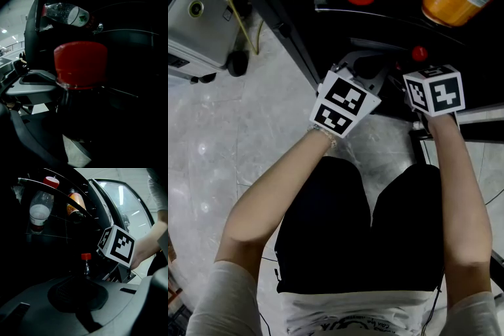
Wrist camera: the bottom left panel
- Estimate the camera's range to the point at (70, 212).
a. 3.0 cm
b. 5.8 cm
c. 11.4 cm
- c. 11.4 cm
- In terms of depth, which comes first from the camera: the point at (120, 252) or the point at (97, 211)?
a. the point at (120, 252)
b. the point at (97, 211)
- a. the point at (120, 252)
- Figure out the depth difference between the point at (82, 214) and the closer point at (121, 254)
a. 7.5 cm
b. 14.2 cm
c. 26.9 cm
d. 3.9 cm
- d. 3.9 cm
